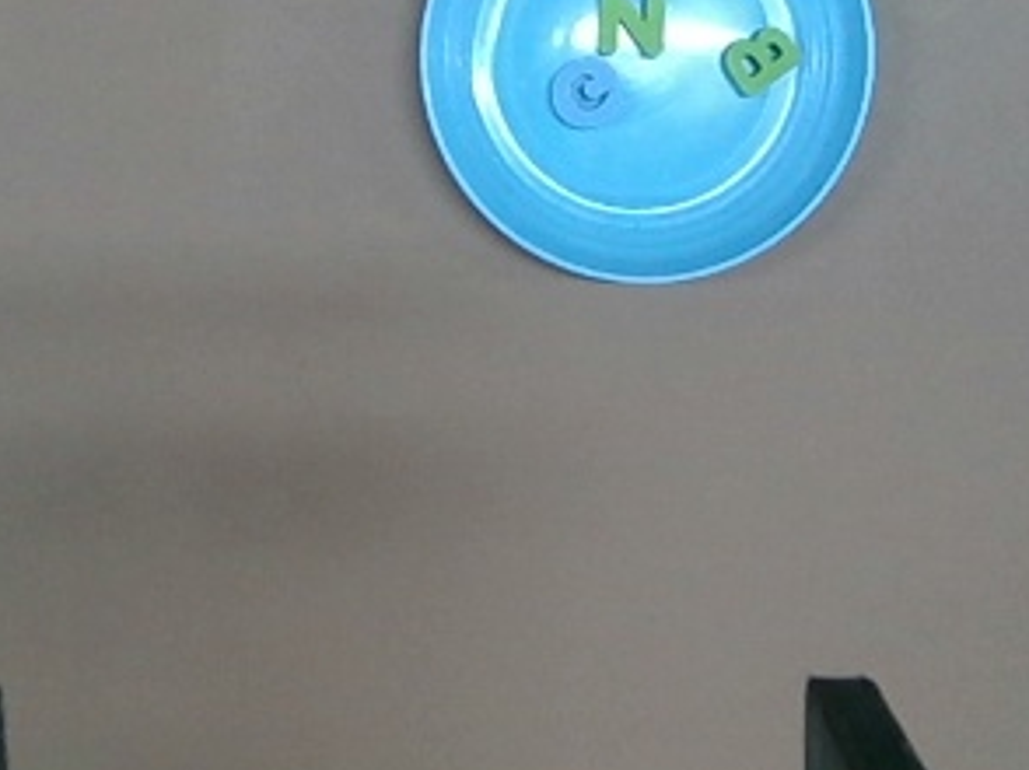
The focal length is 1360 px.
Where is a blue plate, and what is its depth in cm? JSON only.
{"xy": [645, 12], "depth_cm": 60.4}
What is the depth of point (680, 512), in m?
0.627
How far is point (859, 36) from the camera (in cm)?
59.3
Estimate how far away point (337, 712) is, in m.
0.634
